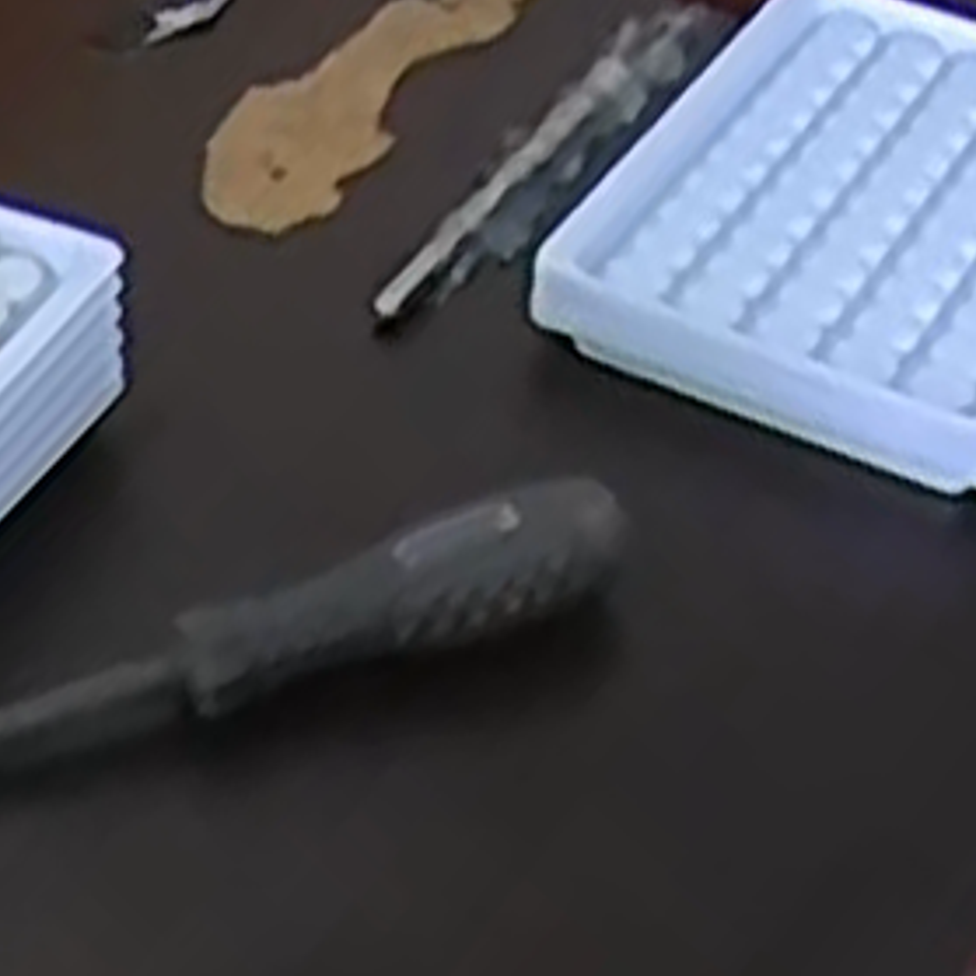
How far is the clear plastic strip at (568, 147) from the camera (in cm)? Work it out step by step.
Edges: (698, 4), (391, 329)
Actual size ~ 9.7 cm
Size in pixels = sqrt((698 - 391)**2 + (329 - 4)**2) = 447 px
Focal length ~ 2330 px
Distance from the camera = focal length * actual size / size in pixels = 2330 * 9.7 / 447 = 50.6 cm
